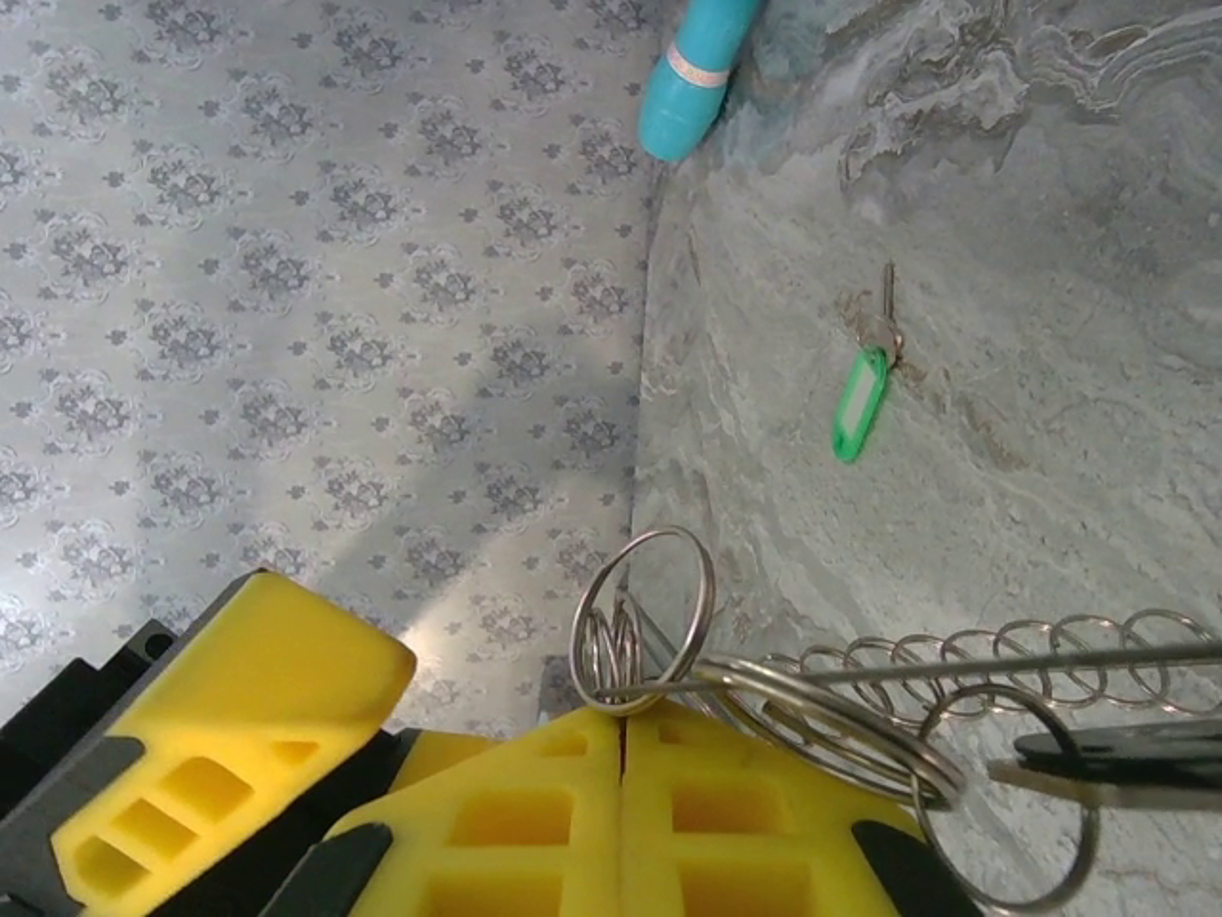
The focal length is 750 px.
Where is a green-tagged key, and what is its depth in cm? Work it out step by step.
Location: (881, 342)
Endpoints: (842, 461), (893, 305)
Apparent span = sqrt((893 - 842)**2 + (461 - 305)**2) = 164 px
True span ~ 6.4 cm
Depth = focal length * true span / apparent span = 750 * 6.4 / 164 = 29.3 cm
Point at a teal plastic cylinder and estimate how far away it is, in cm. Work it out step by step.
Location: (684, 90)
Endpoints: (659, 61), (725, 85)
Apparent span = sqrt((725 - 659)**2 + (85 - 61)**2) = 70 px
True span ~ 4.0 cm
Depth = focal length * true span / apparent span = 750 * 4.0 / 70 = 42.9 cm
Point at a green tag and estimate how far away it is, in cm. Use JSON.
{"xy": [867, 381], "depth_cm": 27.9}
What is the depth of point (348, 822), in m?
0.07
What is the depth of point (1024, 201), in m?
0.21
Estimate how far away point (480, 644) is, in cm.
65.3
